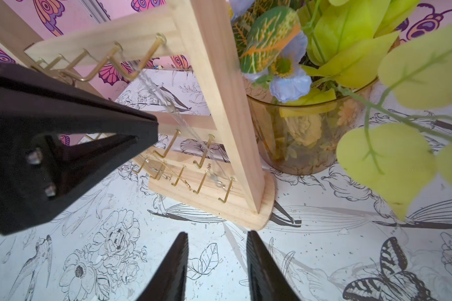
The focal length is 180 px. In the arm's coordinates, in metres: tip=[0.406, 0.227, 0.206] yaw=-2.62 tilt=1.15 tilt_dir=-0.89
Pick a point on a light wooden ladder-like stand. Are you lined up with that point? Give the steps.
Light wooden ladder-like stand: pixel (190, 23)
Spot straight below the gripper: (263, 269)
Error right in the image ~ 0.013 m, after correcting for the viewing angle (in raw pixels, the point is left of the landing spot)
Error up in the image ~ 0.067 m
Image right, in the arm's axes = (cos(yaw), sin(yaw)) = (cos(-2.62), sin(-2.62)) = (-0.867, -0.498)
Image up, in the arm's axes = (-sin(yaw), cos(yaw)) = (0.498, -0.867)
Move = error right * image right + error up * image up = 0.013 * (-0.867, -0.498) + 0.067 * (0.498, -0.867) = (0.022, -0.065) m
New position = tip + move = (0.406, 0.227) + (0.022, -0.065) = (0.428, 0.162) m
Length of the move = sqrt(0.022**2 + (-0.065)**2) = 0.069 m
Lined up (within 0.02 m)? 0.069 >= 0.02, so no
